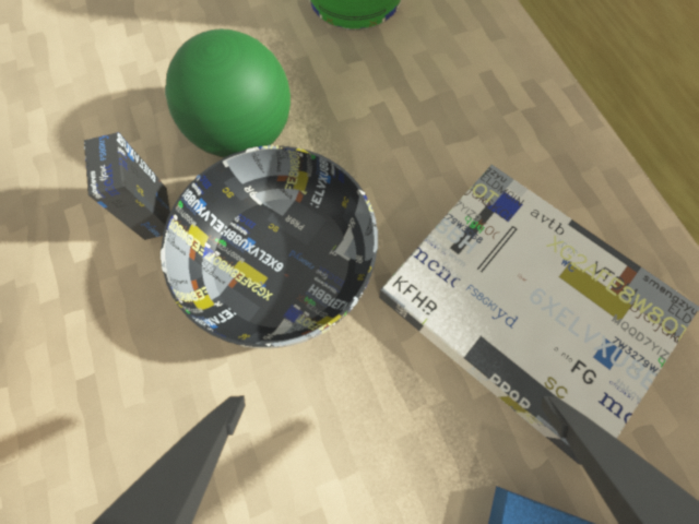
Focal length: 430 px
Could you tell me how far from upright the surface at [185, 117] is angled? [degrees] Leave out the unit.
25
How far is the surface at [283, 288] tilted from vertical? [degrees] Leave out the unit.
90
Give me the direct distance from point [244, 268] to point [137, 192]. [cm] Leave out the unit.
6
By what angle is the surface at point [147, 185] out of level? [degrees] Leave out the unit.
90
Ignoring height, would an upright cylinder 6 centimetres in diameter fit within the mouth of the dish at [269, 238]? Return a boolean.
true
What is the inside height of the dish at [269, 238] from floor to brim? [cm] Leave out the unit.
3
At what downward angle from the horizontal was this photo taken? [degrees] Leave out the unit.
71
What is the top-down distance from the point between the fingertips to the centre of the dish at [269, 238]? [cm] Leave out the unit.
9
